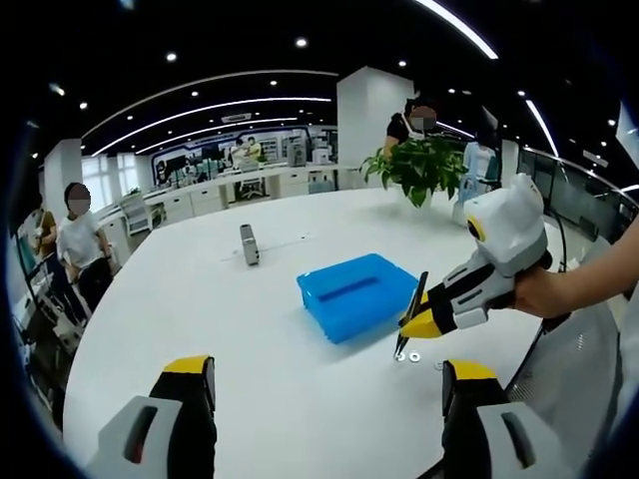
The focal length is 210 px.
Which sits in front relative to the camera, the surface at <392, 95> or the surface at <373, 307>? -> the surface at <373, 307>
Of the surface at <300, 268> and the surface at <392, 415>, is the latter farther from the camera? -> no
Which is farther from the spot the photo was taken from, the surface at <399, 224> or the surface at <345, 418>? -> the surface at <399, 224>
So how far away from us is the surface at <260, 312> in this picture, in mm? Roughly is fine. -> 342 mm
